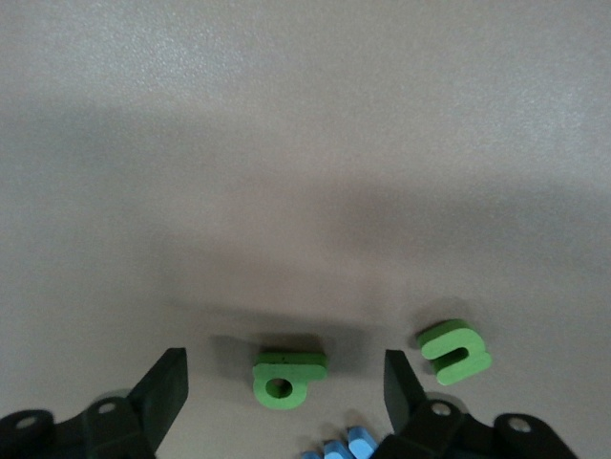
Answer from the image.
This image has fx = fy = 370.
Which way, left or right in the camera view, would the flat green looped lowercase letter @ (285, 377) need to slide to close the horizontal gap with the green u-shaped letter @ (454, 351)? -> right
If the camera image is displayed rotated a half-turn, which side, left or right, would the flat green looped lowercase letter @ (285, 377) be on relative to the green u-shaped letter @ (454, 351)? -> right
